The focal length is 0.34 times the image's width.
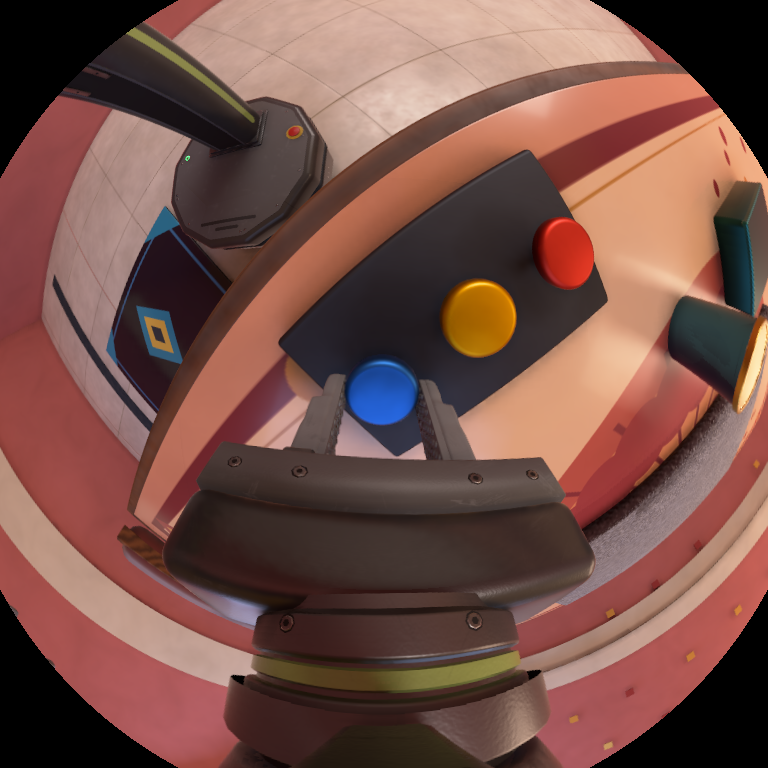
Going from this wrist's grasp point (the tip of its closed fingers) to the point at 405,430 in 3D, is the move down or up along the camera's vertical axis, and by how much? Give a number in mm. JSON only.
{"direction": "down", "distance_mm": 30}

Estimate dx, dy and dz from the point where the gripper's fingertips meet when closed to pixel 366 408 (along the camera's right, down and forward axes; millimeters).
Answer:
(-9, 10, -11)

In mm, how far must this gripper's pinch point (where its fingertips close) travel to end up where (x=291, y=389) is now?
82

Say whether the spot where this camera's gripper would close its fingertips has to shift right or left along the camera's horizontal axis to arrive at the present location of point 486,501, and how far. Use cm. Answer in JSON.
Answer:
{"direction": "right", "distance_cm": 2.9}

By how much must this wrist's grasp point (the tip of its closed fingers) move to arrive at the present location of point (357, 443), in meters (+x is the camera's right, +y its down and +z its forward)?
(-0.022, 0.048, 0.062)

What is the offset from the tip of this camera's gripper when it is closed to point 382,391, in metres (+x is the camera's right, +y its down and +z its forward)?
(0.001, 0.000, -0.016)

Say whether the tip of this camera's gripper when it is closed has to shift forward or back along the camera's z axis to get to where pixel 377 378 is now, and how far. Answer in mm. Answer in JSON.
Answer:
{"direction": "back", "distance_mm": 19}

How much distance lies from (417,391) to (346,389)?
0.133 feet

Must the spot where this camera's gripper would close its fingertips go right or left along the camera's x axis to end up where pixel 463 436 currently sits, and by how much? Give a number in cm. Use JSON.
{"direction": "right", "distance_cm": 3.6}

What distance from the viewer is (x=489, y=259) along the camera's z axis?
13.9 centimetres

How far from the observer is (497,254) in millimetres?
137

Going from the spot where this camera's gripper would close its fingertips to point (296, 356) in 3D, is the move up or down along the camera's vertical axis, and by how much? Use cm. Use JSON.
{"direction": "up", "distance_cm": 2.3}

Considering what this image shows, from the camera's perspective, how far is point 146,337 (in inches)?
37.03

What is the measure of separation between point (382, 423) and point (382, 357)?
0.135 feet

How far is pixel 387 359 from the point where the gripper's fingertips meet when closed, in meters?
0.03

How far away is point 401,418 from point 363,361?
0.136ft

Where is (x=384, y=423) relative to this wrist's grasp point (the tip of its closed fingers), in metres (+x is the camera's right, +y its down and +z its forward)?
(0.002, 0.020, -0.006)

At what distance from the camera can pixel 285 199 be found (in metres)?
0.54

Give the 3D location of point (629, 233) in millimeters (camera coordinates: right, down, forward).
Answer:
(219, -134, 132)

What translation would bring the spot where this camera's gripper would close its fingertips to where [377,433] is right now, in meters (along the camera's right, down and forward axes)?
(-0.003, 0.033, 0.032)
